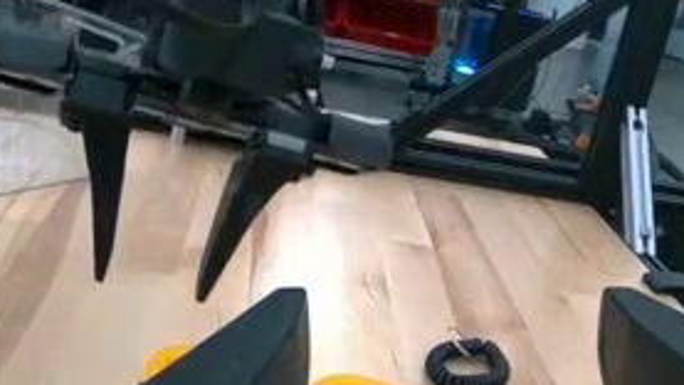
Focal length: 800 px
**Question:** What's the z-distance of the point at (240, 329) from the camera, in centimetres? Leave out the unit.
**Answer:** 9.2

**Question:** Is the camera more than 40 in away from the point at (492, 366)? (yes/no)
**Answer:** No.

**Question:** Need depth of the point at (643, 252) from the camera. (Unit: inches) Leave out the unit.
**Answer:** 28.0

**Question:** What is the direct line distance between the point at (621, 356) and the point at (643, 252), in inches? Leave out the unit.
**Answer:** 26.0

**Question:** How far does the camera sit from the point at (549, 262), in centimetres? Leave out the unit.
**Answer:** 65.0

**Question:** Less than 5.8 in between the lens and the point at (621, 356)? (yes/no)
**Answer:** Yes.

